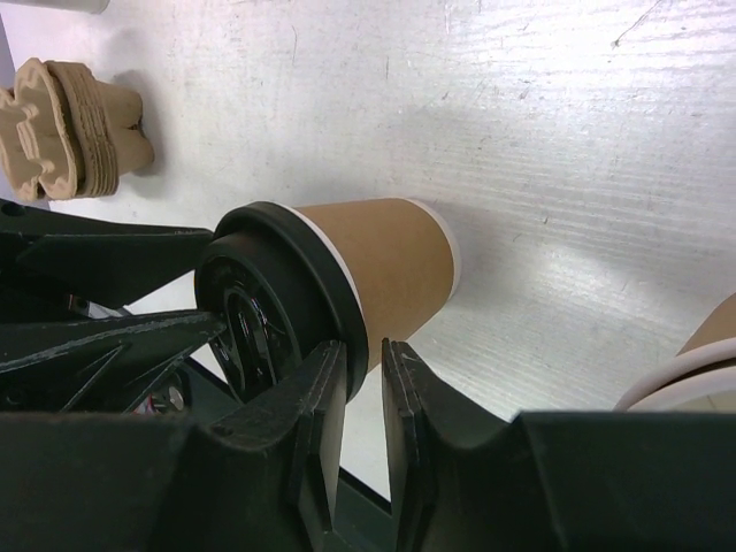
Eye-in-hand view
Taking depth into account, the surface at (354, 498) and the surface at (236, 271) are 25.5 centimetres apart.
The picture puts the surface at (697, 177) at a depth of 15.2 centimetres.
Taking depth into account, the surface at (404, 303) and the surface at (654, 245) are 9.5 centimetres apart.
